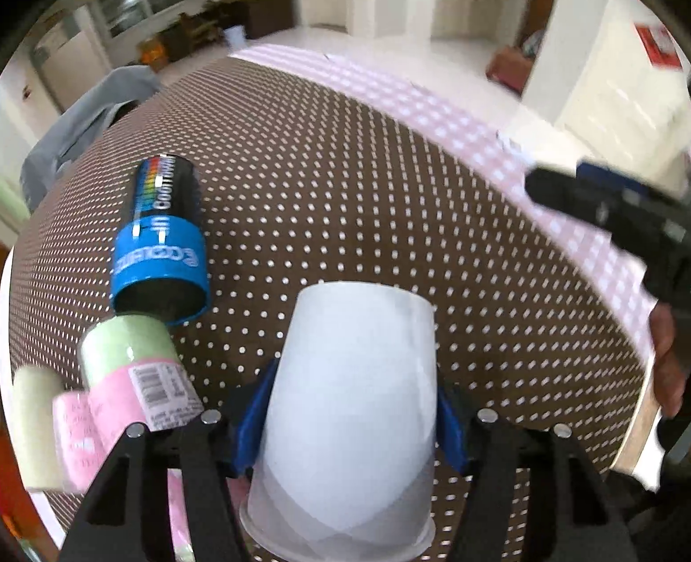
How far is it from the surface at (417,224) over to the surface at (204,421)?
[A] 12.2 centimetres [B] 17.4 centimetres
B
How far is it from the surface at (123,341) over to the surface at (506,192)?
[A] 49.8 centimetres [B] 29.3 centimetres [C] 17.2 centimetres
B
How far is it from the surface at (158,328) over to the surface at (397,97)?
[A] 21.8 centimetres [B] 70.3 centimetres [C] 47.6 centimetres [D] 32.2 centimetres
D
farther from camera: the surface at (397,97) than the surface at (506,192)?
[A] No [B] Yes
B
